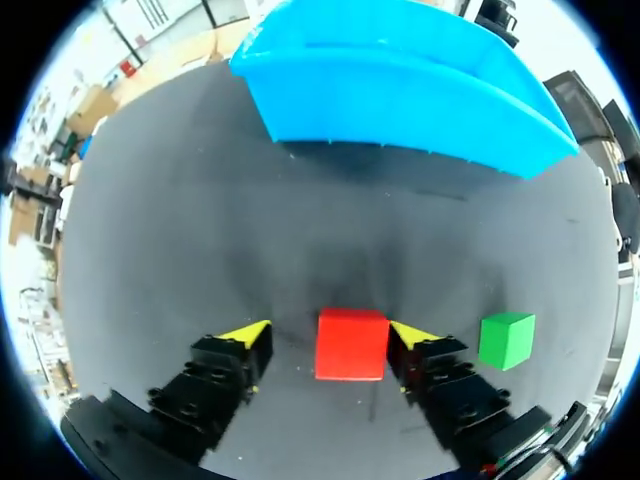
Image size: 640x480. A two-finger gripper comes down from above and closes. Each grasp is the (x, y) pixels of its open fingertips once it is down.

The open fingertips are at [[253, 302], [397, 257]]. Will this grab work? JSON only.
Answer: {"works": false, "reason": "slips"}

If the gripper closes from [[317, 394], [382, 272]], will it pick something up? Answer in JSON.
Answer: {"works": true}

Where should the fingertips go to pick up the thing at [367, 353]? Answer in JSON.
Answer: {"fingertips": [[297, 336], [394, 337]]}

